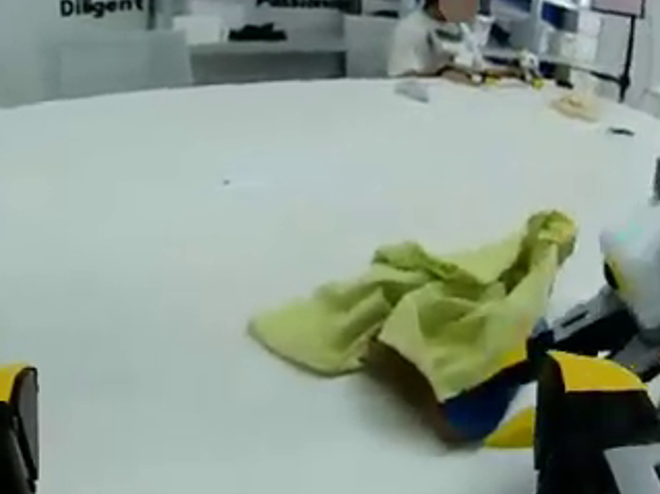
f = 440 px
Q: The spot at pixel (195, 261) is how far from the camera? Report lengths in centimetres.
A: Maybe 47.3cm.
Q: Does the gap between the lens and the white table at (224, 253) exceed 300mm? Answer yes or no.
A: Yes
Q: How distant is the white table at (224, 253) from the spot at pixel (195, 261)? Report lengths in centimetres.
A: Looks like 3.6cm.
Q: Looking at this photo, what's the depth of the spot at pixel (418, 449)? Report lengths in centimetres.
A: 30.9cm.
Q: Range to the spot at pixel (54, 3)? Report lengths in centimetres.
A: That's 191.1cm.
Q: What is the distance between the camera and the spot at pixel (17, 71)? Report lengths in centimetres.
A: The depth is 198.2cm.
